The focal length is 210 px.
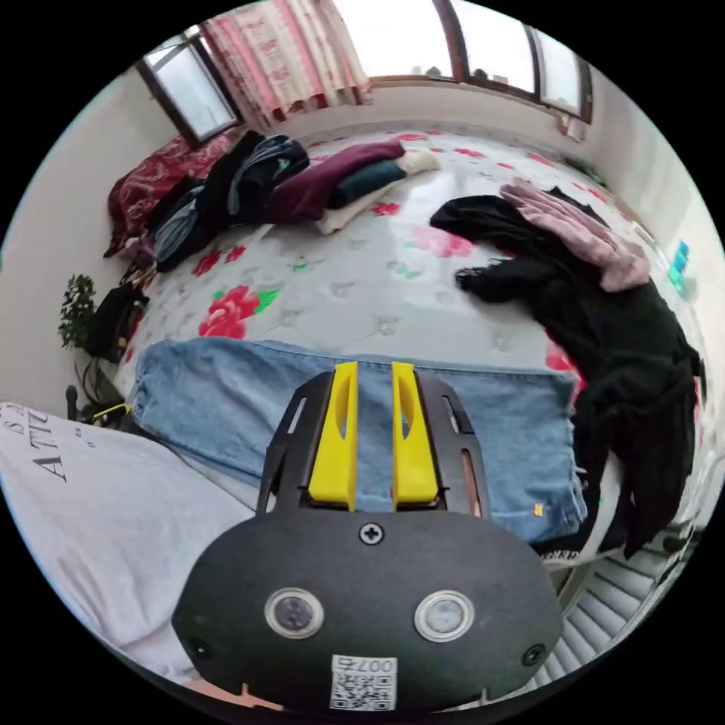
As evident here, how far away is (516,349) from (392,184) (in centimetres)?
65.0

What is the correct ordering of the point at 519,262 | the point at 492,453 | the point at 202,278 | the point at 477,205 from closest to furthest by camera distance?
the point at 492,453, the point at 519,262, the point at 477,205, the point at 202,278

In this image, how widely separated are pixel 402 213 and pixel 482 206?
255 millimetres

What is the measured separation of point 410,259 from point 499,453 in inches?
17.30

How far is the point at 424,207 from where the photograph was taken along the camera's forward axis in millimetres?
518

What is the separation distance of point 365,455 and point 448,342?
0.802ft

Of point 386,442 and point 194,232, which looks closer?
point 386,442

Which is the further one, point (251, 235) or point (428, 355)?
point (251, 235)

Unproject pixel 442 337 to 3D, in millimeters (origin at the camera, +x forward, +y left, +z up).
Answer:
(375, -144, 62)

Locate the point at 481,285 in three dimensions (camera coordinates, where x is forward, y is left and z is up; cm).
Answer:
(36.7, -23.4, 17.0)

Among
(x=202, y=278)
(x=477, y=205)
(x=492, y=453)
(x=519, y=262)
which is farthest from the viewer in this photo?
(x=202, y=278)

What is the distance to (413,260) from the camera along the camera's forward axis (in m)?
0.450

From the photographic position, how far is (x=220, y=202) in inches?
20.76

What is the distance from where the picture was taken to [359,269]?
465 mm

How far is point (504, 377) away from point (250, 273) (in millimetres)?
705

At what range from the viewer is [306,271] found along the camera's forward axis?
49.9 cm

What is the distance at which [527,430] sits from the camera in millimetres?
282

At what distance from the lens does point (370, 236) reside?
50.2cm

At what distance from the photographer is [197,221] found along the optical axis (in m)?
0.633

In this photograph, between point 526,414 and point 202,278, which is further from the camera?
point 202,278

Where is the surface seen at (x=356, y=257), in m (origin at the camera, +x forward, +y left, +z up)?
(0.483, 0.020, 0.280)

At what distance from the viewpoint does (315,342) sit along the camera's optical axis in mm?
417

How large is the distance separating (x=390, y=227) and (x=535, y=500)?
0.685 meters
